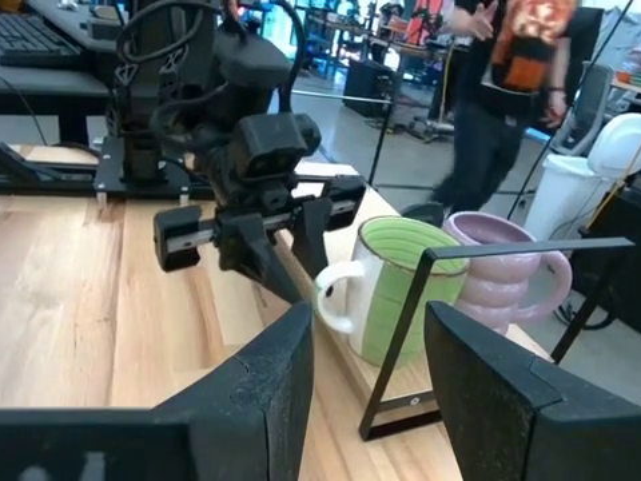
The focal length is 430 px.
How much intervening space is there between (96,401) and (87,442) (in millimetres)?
352

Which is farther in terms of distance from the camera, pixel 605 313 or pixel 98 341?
pixel 605 313

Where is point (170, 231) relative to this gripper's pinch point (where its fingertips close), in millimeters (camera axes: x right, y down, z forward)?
(-124, -25, 211)

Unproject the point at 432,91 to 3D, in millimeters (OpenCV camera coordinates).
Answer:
(1132, -1509, 4333)

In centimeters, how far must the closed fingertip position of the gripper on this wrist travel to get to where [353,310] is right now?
23.0

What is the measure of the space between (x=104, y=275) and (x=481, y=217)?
0.391 metres

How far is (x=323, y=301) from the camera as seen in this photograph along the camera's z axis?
1.053 feet

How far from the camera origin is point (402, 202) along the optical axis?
297.2cm

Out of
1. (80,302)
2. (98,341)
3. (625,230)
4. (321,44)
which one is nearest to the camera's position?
(98,341)

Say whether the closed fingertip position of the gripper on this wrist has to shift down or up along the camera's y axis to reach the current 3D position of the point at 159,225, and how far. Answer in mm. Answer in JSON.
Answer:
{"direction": "up", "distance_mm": 30}

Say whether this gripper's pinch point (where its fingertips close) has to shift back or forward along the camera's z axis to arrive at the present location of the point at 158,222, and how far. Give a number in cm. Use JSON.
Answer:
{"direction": "forward", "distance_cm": 20.3}

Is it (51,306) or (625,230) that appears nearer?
(51,306)

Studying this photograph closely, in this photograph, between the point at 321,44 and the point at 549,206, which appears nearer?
the point at 549,206

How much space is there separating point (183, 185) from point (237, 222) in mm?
338

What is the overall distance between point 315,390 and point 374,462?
79 millimetres

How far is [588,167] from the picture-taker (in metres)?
2.271

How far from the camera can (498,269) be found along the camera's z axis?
34.2 cm

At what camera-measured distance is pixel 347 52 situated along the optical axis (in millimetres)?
4481

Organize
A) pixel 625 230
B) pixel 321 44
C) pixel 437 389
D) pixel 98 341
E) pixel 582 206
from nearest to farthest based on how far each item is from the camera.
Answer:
1. pixel 437 389
2. pixel 98 341
3. pixel 625 230
4. pixel 582 206
5. pixel 321 44

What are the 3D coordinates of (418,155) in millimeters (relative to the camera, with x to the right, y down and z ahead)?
(900, -775, 3923)

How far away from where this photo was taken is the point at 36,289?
42.8 cm

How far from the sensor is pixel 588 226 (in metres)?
2.177

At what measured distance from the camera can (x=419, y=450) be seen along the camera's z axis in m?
0.343

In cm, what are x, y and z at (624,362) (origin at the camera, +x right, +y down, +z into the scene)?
(132.6, 53.3, 181.9)

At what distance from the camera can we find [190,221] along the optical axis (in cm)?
31.8

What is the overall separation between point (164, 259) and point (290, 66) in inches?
7.26

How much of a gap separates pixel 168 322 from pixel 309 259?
0.162m
